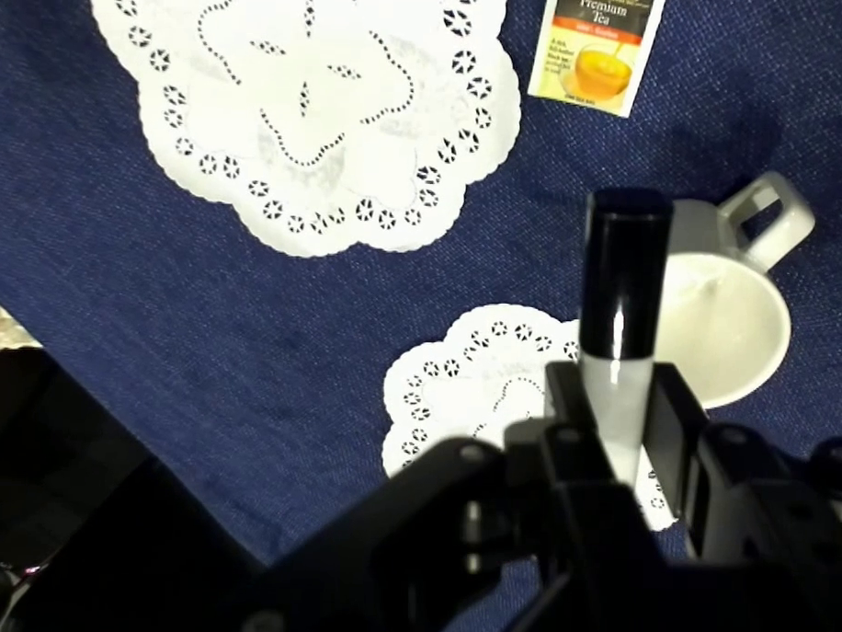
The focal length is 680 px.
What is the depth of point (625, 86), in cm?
35.5
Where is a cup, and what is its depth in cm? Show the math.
Location: (771, 316)
Edges: (711, 408), (750, 183)
Size in the image = sqrt((750 - 711)**2 + (408 - 183)**2) = 228 px
True size ~ 12.0 cm
Distance = focal length * true size / size in the image = 680 * 12.0 / 228 = 35.8 cm
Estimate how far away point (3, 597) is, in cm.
140.8
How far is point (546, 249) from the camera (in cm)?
42.3
